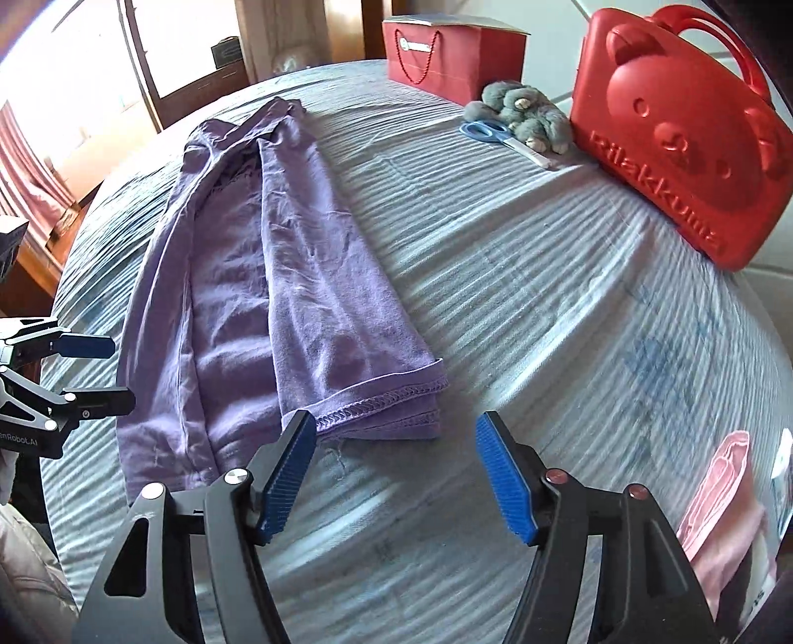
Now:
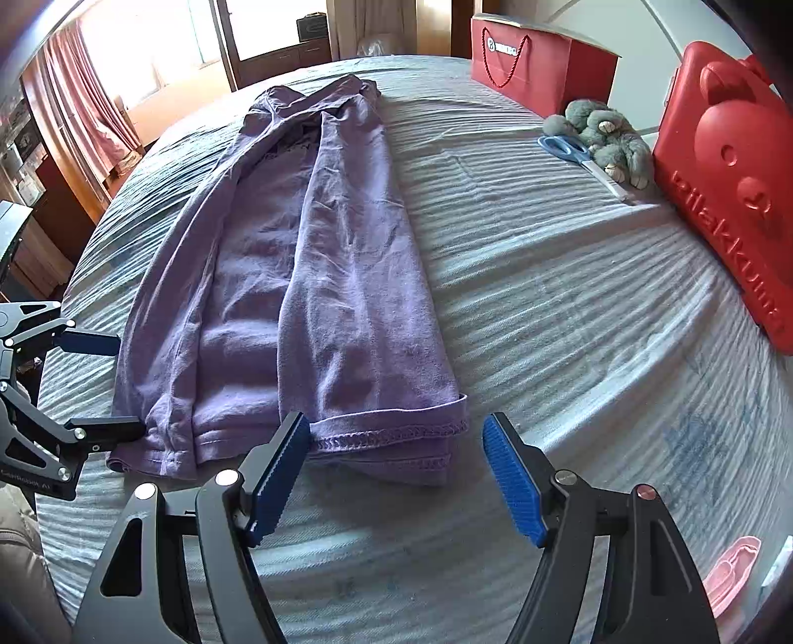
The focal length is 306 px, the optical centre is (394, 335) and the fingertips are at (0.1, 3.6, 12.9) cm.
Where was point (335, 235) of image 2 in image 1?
[297, 251]
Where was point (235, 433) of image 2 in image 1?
[251, 439]
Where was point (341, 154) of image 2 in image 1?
[284, 176]
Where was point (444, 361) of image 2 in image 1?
[416, 335]
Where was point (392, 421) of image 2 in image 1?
[386, 386]
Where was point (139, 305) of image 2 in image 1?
[127, 351]
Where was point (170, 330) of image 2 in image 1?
[164, 367]
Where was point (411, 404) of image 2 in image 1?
[398, 372]
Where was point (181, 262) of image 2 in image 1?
[158, 302]
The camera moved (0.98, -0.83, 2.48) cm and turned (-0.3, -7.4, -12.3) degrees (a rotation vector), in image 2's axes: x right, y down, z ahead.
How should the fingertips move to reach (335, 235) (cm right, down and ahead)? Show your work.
Match in image 1: (297, 251)
Lens distortion: too large to triangulate
Estimated depth ≈ 18.2 cm
Right of the camera ≈ -3.7 cm
Down from the camera ≈ -6.3 cm
Offset = (right, down, depth) − fingertips = (-3.7, -6.3, 18.2) − (0.1, 3.6, 12.9) = (-3.8, -9.9, 5.3) cm
Between the fingers? no
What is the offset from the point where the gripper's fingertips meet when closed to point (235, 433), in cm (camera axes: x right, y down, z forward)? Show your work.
Match in image 1: (251, 439)
Lens distortion: large, but it mostly cancels out here
Without the rotation = (251, 439) rotated by (0.3, 7.4, 12.3) degrees = (279, 405)
Parallax in x = 279 − 235 = 44 px
Pixels from centre = 279 − 394 = -115 px
Depth = (focal length × move right − pixels from centre × move ahead) ÷ parallax = (306 × 0.98 − (-115) × 2.48) ÷ 44 = (299.88 − (-285.2)) ÷ 44 = 585.08 ÷ 44 = 13.3 cm
Right of the camera ≈ -8.0 cm
Down from the camera ≈ 4.9 cm
Offset = (right, down, depth) − fingertips = (-8.0, 4.9, 13.3) − (0.1, 3.6, 12.9) = (-8.1, 1.3, 0.4) cm
Between the fingers? no
